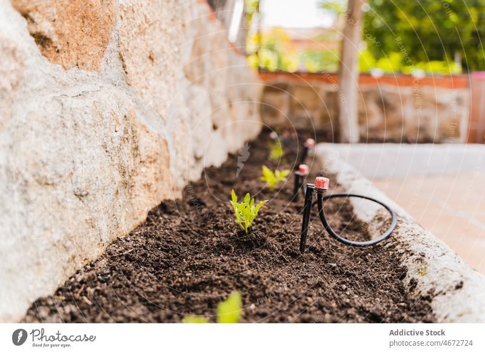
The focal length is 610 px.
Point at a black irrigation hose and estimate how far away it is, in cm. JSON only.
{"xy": [326, 223], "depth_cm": 88.4}
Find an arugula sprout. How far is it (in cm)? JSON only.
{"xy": [223, 311], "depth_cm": 73.3}
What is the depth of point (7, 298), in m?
0.677
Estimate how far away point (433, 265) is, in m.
0.820
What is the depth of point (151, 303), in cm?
75.6
